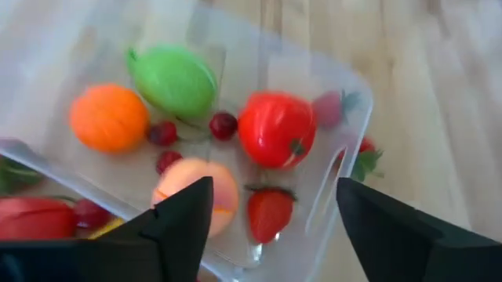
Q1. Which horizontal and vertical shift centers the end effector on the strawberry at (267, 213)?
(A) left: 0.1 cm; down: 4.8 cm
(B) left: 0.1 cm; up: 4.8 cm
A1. A

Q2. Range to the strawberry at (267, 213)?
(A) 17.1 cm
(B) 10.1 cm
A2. A

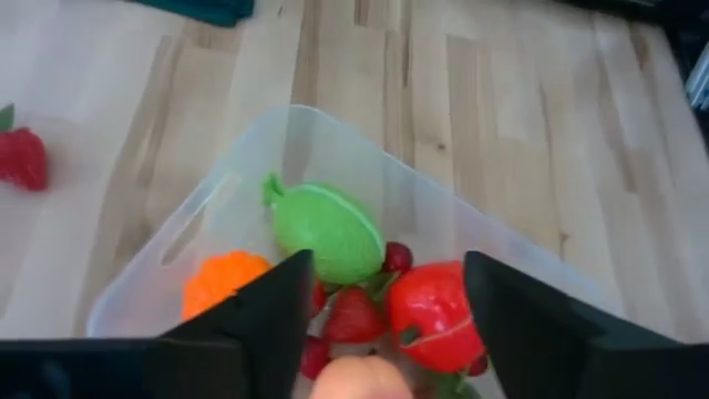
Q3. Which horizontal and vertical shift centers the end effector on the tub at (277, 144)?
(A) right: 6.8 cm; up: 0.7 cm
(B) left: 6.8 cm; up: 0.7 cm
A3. B

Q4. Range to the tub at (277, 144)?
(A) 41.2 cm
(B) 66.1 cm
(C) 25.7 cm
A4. C

